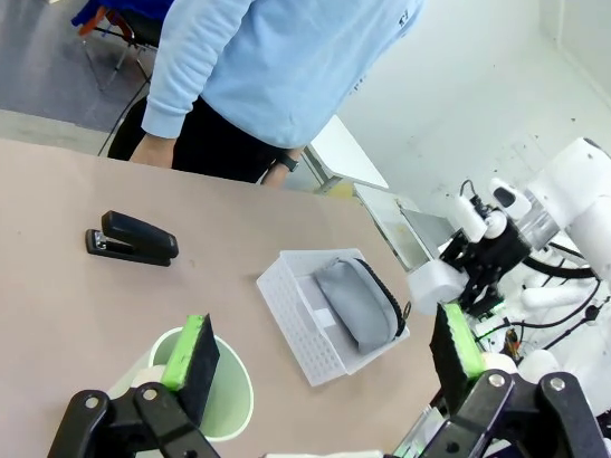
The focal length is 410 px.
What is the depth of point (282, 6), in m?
0.622
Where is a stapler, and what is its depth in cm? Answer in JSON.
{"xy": [132, 240], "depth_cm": 45.5}
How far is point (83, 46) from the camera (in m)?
2.116
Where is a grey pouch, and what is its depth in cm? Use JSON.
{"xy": [355, 303], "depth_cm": 73.8}
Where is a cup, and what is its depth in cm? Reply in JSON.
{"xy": [225, 397], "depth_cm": 29.2}
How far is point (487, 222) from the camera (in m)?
0.513
